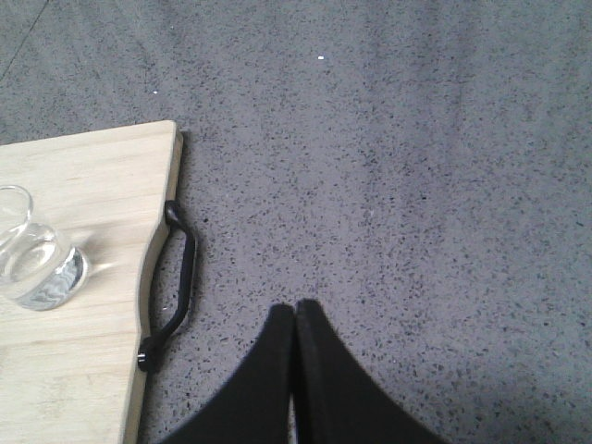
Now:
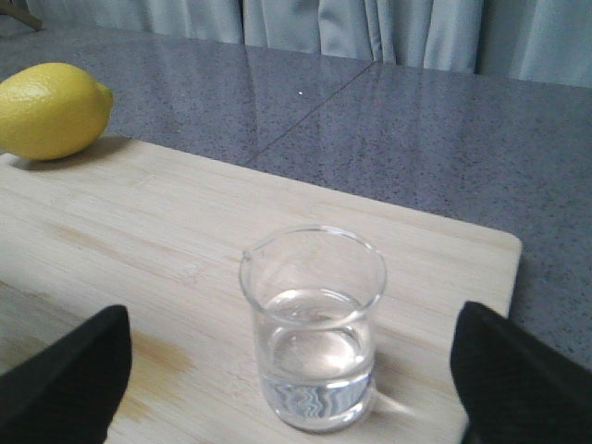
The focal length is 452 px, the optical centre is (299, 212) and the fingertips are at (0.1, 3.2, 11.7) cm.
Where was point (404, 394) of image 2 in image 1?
[108, 257]
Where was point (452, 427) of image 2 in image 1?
[137, 260]
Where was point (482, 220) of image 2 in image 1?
[161, 113]
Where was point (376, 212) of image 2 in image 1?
[74, 144]
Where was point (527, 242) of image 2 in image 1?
[191, 118]
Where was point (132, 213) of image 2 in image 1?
out of view
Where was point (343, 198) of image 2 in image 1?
[46, 144]
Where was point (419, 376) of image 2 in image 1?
[116, 243]
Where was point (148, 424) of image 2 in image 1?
out of view
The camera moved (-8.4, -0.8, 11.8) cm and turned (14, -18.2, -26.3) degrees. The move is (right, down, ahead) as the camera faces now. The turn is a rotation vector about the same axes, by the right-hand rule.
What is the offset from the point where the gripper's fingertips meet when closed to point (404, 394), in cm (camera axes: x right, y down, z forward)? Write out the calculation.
Match in image 1: (108, 257)
Lens distortion: small
With the camera's turn undone = (108, 257) rotated by (-14, 18.2, 26.3) degrees = (230, 306)
Disparity in x = 230 - 404 = -174 px
Pixels from centre = 230 - 299 = -69 px
Depth = (focal length * move right - pixels from centre * move ahead) / disparity = (452 * (-8.4) - (-69) * 11.8) / (-174) = (-3796.8 - (-814.2)) / (-174) = -2982.6 / (-174) = 17.1 cm
Right of the camera = (x - centre x) * depth / focal length = (404 - 299) * 17.1 / 452 = 4.0 cm
Down from the camera = (y - centre y) * depth / focal length = (394 - 212) * 17.1 / 452 = 6.9 cm
From the fingertips = (right, down, depth) - fingertips = (4.0, 6.9, 17.1) - (0.1, 3.2, 11.7) = (3.9, 3.7, 5.4) cm
If I closed now, would that point be between the fingertips? no
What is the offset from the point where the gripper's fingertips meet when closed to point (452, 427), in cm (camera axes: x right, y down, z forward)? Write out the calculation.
Match in image 1: (137, 260)
Lens distortion: small
With the camera's turn undone = (137, 260) rotated by (-14, 18.2, 26.3) degrees = (251, 322)
Disparity in x = 251 - 452 = -201 px
Pixels from centre = 251 - 299 = -48 px
Depth = (focal length * move right - pixels from centre * move ahead) / disparity = (452 * (-8.4) - (-48) * 11.8) / (-201) = (-3796.8 - (-566.4)) / (-201) = -3230.4 / (-201) = 16.1 cm
Right of the camera = (x - centre x) * depth / focal length = (452 - 299) * 16.1 / 452 = 5.4 cm
Down from the camera = (y - centre y) * depth / focal length = (427 - 212) * 16.1 / 452 = 7.7 cm
From the fingertips = (right, down, depth) - fingertips = (5.4, 7.7, 16.1) - (0.1, 3.2, 11.7) = (5.3, 4.5, 4.4) cm
If I closed now, would that point be between the fingertips? no
